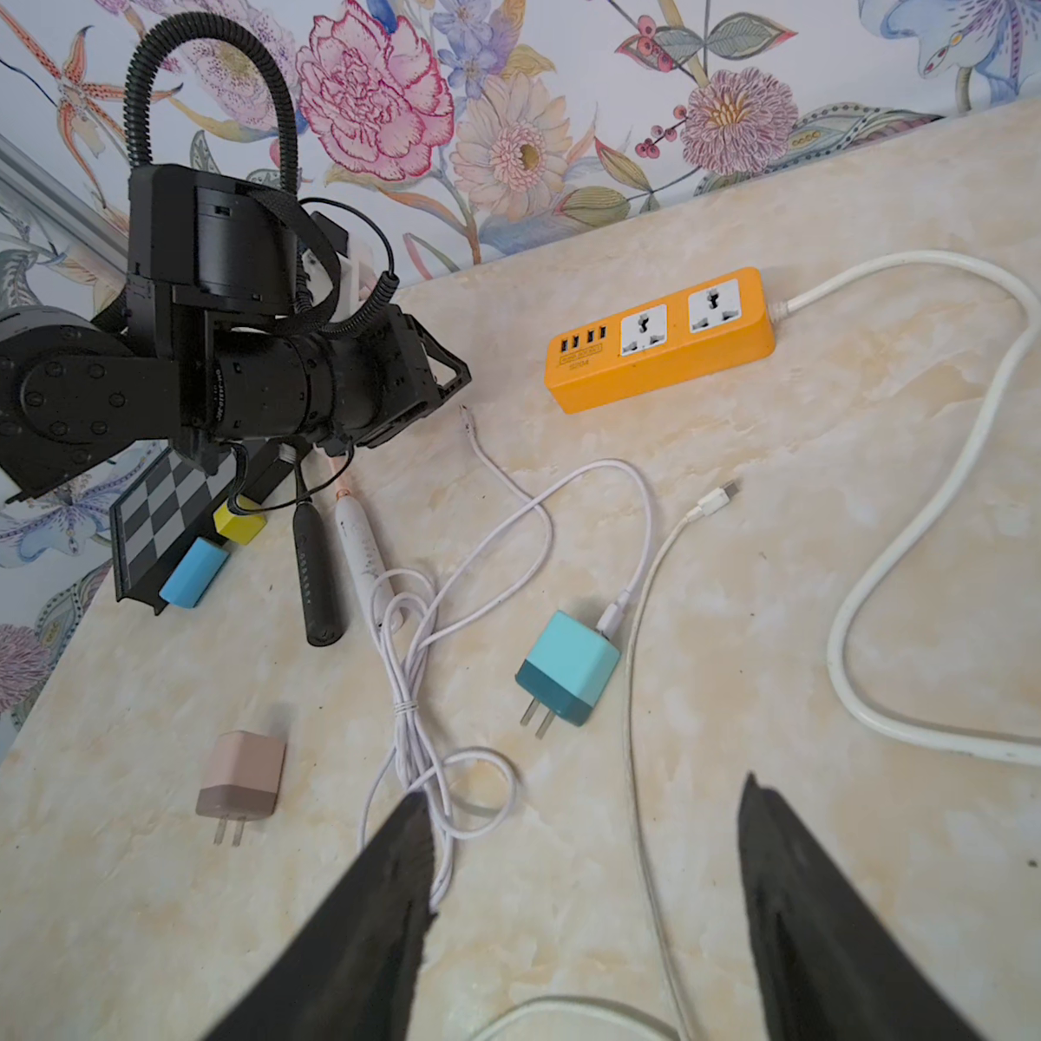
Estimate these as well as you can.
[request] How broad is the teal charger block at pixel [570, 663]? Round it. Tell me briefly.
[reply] Close to 2 inches.
